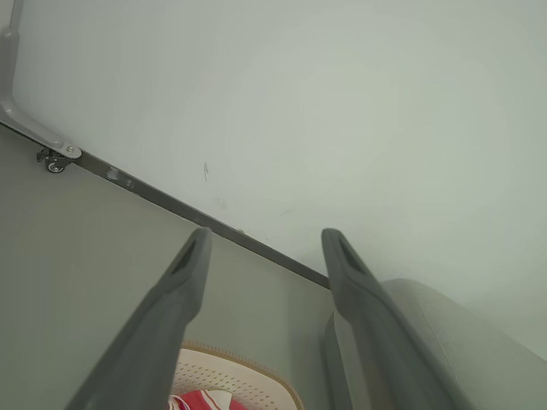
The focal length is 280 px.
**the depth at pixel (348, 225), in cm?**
85.3 centimeters

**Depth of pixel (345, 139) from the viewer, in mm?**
688 millimeters

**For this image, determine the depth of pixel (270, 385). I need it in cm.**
45.8 centimeters

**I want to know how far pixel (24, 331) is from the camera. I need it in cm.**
42.1 centimeters

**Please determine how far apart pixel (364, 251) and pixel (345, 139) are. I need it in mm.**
412 millimeters

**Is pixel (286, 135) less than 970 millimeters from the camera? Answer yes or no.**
yes

